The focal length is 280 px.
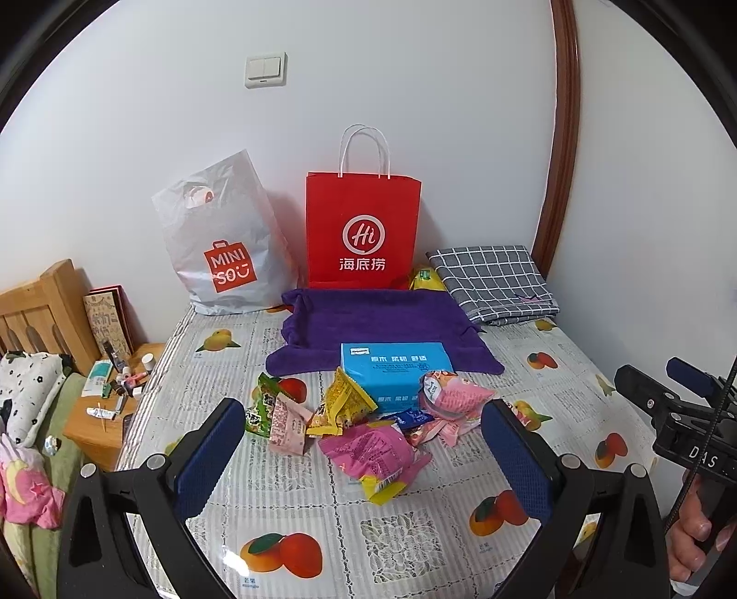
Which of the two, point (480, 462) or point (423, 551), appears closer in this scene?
point (423, 551)

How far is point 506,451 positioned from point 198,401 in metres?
0.411

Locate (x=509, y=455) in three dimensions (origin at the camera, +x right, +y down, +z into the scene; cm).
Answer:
(5.0, 4.7, 8.0)

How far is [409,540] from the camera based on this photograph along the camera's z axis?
225 millimetres

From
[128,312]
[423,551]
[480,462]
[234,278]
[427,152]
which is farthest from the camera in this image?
[128,312]

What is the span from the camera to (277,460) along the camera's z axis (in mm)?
299

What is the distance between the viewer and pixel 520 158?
59.5cm

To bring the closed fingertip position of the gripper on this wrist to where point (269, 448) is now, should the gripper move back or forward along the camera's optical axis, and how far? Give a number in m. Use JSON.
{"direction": "forward", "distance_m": 0.151}

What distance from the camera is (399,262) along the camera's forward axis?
0.599 meters

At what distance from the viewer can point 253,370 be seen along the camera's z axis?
0.427 meters

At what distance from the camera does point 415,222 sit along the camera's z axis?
1.833 ft

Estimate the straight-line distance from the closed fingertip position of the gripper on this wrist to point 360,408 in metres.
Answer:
0.205

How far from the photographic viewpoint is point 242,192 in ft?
1.362

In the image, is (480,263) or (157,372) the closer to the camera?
(157,372)

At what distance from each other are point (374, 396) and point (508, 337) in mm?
357

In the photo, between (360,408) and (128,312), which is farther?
(128,312)

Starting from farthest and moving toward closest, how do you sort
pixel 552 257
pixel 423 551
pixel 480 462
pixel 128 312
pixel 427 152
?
pixel 552 257
pixel 128 312
pixel 427 152
pixel 480 462
pixel 423 551

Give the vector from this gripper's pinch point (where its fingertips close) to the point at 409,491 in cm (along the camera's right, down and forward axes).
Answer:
(5.2, 15.8, 14.3)

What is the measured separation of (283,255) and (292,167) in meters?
0.203

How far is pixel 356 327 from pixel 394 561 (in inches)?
16.12

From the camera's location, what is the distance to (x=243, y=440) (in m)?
0.316

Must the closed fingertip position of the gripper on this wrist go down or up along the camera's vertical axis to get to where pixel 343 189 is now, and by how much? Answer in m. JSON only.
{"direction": "up", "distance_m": 0.280}

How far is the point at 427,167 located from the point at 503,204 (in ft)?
0.837

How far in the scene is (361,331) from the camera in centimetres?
53.4

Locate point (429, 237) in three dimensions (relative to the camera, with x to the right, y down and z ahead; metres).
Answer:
(0.170, -0.214, 0.694)

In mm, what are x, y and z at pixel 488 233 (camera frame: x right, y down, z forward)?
(350, -242, 715)

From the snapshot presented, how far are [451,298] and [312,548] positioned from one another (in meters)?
0.537
